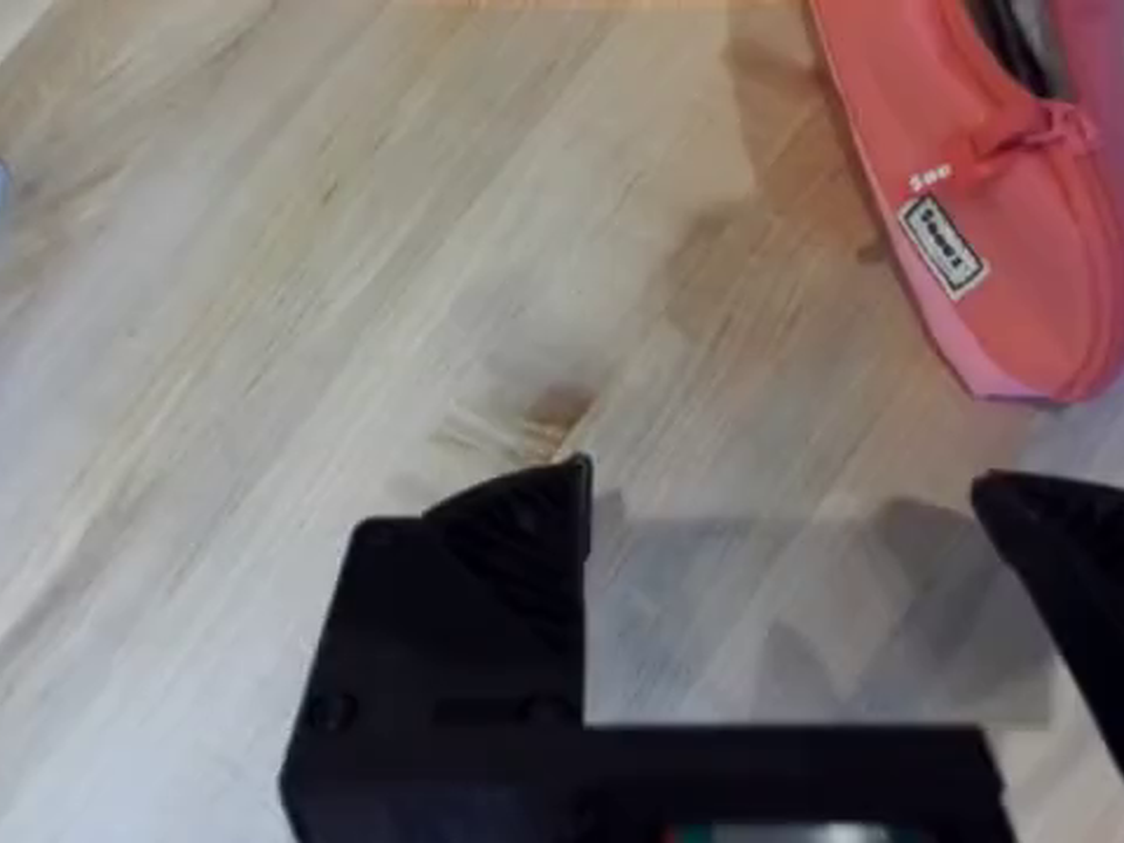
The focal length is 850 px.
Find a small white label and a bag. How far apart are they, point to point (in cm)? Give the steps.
Small white label: pixel (951, 258), depth ≈ 28.6 cm
Bag: pixel (1008, 172), depth ≈ 25.0 cm
Gap across the image ≈ 1.8 cm
Depth gap = 28.6 - 25.0 = 3.6 cm
Distance = √(gap across the image² + depth gap²) = √(1.8² + 3.6²) = 4.0 cm
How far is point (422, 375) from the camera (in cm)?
34.3
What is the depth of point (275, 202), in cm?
36.6
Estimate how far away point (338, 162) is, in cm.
36.7
